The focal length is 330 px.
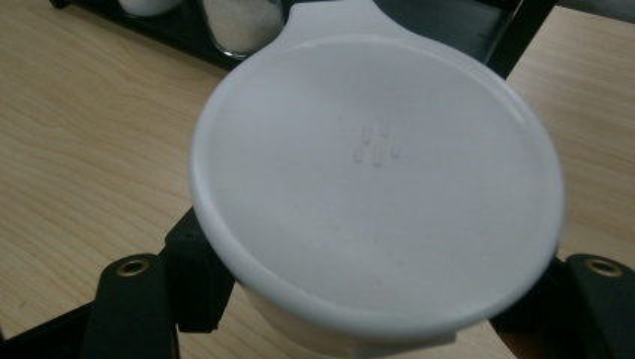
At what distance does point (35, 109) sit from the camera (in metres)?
0.249

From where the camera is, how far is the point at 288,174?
69mm

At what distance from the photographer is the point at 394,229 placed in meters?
0.064

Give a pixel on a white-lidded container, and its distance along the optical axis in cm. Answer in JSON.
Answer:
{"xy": [375, 186], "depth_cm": 6.9}

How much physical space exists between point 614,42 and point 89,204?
0.445m

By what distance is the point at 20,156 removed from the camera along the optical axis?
0.743ft

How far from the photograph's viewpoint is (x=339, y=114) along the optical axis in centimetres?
7.7

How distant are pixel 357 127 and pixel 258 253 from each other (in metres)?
0.036

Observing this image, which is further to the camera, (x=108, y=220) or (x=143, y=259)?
(x=108, y=220)

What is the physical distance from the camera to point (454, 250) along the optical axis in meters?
0.062

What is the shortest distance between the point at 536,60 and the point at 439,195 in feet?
0.949

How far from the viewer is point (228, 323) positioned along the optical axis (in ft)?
0.561

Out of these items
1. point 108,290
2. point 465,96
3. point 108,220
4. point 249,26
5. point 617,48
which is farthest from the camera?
point 617,48

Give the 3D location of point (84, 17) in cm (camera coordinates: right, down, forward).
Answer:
(-22.4, -15.6, 31.1)

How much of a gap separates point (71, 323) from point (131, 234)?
0.488 ft

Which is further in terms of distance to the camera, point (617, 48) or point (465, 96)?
point (617, 48)

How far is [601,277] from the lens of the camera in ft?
0.204

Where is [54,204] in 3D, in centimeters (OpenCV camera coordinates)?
(-16.8, 1.6, 20.7)
